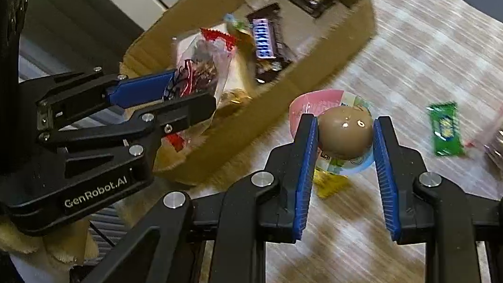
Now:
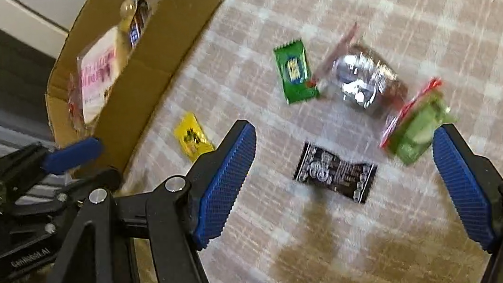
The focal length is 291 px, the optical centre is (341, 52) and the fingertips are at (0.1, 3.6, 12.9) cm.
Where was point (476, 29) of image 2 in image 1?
out of view
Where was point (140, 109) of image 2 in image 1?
[262, 123]
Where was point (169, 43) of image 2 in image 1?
[318, 67]
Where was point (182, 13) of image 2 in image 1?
[342, 42]
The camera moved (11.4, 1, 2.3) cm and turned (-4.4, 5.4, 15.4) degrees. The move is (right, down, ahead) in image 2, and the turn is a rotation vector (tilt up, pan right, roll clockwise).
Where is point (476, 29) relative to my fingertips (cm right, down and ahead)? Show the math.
Same point in image 1: out of view, so can't triangulate
Depth ≈ 20.0 cm
Right of the camera ≈ 10.1 cm
Down from the camera ≈ -1.7 cm
From the fingertips = (right, down, depth) - fingertips = (10.1, -1.7, 20.0) - (0.1, 3.6, 12.9) = (10.0, -5.3, 7.1) cm
Between the fingers? no
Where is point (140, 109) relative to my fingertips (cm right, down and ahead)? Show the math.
Same point in image 1: (262, 123)
Lens distortion: too large to triangulate
Depth ≈ 22.5 cm
Right of the camera ≈ -19.1 cm
Down from the camera ≈ 5.4 cm
From the fingertips = (right, down, depth) - fingertips = (-19.1, 5.4, 22.5) - (0.1, 3.6, 12.9) = (-19.2, 1.8, 9.6) cm
Between the fingers? no
